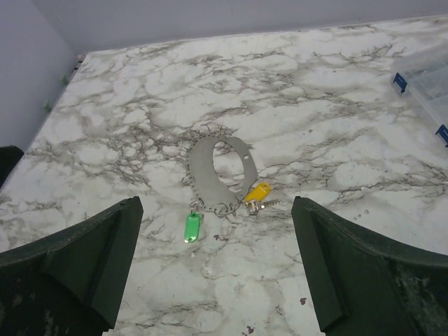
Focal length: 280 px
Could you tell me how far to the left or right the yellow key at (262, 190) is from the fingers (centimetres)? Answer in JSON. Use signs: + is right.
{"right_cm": 6.5}
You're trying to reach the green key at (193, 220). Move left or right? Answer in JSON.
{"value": "left"}
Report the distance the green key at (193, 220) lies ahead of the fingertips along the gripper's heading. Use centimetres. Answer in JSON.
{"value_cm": 14.8}
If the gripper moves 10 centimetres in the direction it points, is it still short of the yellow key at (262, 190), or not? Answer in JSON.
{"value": true}
